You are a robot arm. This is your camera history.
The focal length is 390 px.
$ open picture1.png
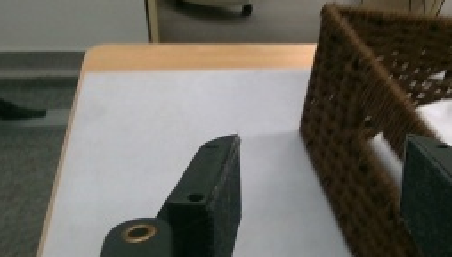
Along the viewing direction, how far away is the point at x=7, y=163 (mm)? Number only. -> 1197
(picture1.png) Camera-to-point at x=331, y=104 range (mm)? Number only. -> 288
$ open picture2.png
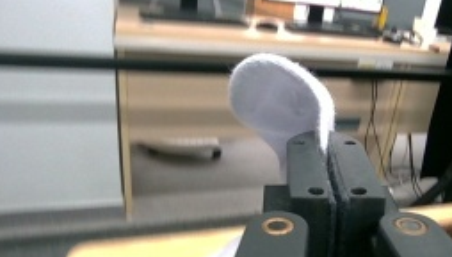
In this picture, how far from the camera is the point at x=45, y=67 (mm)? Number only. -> 1046
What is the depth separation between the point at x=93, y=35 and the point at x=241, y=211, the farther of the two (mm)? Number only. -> 359
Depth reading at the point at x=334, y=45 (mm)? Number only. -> 1560
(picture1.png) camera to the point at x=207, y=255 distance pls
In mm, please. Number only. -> 75
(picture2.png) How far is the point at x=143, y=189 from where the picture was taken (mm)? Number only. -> 1852
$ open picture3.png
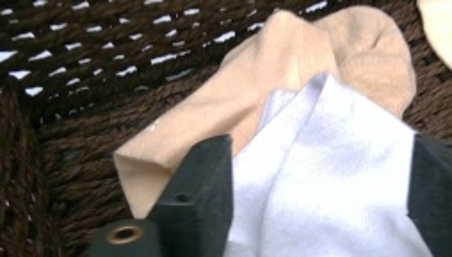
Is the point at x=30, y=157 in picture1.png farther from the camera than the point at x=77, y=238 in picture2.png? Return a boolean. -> False
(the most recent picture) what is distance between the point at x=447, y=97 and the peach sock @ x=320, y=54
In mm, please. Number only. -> 67
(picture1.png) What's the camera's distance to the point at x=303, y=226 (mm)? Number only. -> 284
